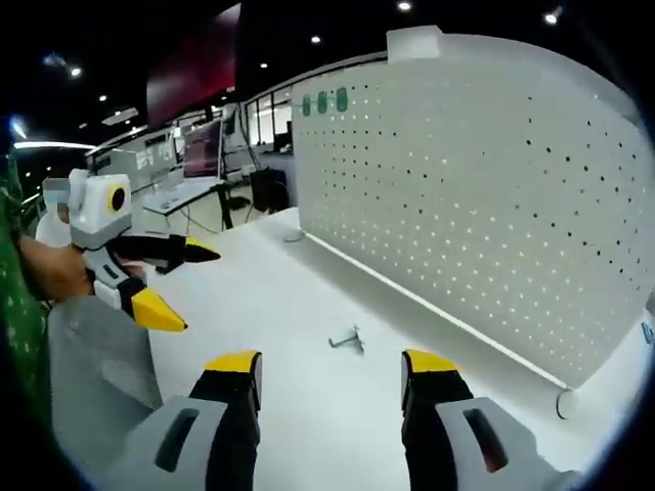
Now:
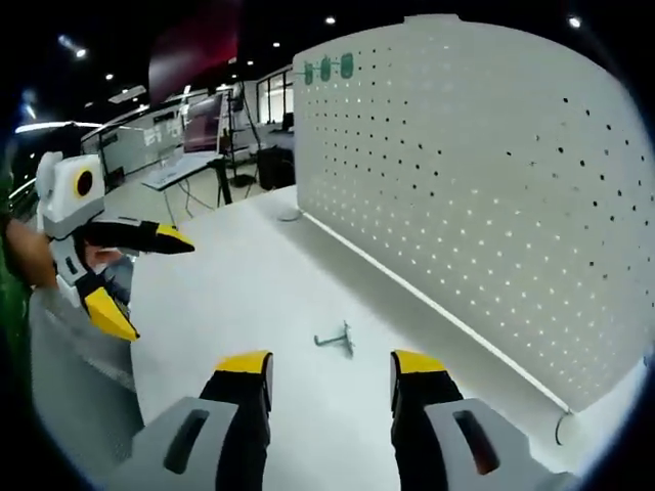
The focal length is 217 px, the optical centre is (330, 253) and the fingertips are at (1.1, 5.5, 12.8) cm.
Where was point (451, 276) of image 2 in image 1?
[442, 279]
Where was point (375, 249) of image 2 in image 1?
[373, 261]
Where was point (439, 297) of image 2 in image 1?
[432, 298]
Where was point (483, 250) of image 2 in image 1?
[468, 254]
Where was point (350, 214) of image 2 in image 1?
[350, 233]
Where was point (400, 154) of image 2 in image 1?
[392, 179]
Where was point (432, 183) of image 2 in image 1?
[420, 202]
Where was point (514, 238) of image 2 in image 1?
[497, 242]
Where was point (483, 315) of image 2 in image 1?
[473, 310]
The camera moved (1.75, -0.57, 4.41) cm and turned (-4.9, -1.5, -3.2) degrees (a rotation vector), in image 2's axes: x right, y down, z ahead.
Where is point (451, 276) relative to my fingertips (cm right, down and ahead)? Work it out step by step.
Same point in image 1: (442, 279)
Lens distortion: too large to triangulate
Depth ≈ 24.3 cm
Right of the camera ≈ 15.3 cm
Down from the camera ≈ 2.9 cm
From the fingertips = (right, down, depth) - fingertips = (15.3, 2.9, 24.3) - (1.1, 5.5, 12.8) = (14.2, -2.6, 11.5) cm
Would the fingertips close on that exact spot? no
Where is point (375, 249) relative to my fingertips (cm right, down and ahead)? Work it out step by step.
Same point in image 1: (373, 261)
Lens distortion: small
Corrected for the turn = (373, 261) rotated by (4.9, 1.5, 3.2) degrees = (379, 245)
Shift in x = 379 - 375 = 4 px, too small to triangulate
Depth ≈ 34.8 cm
Right of the camera = (x - centre x) × depth / focal length = (375 - 330) × 34.8 / 217 = 7.2 cm
Down from the camera = (y - centre y) × depth / focal length = (249 - 253) × 34.8 / 217 = -0.6 cm
From the fingertips = (right, down, depth) - fingertips = (7.2, -0.6, 34.8) - (1.1, 5.5, 12.8) = (6.1, -6.1, 22.0) cm
Would the fingertips close on that exact spot? no
